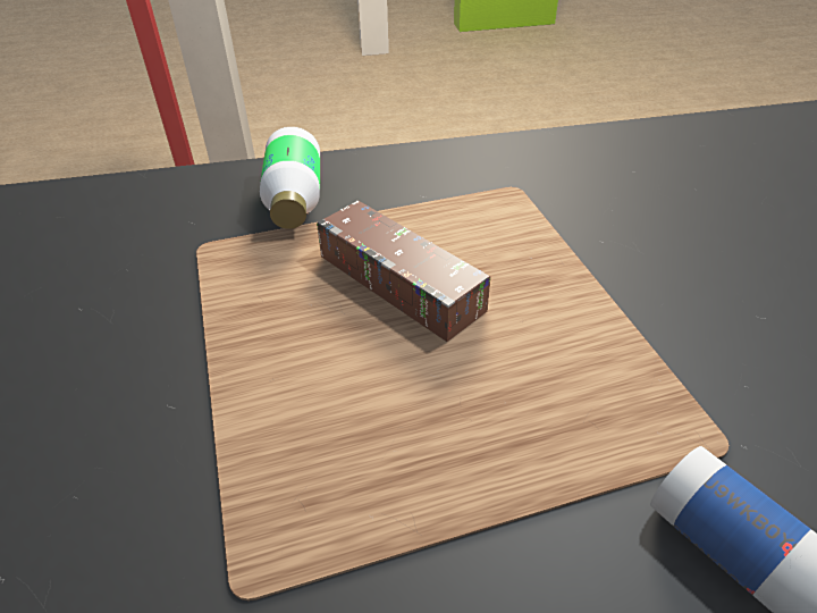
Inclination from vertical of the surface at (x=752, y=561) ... 30°
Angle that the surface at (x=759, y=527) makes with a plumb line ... 71°
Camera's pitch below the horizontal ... 43°
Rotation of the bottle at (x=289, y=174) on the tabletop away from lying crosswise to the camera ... 84°
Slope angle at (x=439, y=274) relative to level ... 0°
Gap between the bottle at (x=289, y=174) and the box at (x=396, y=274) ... 0.028 m
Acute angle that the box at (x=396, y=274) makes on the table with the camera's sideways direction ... 45°
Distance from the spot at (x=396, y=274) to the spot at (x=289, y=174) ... 0.150 m
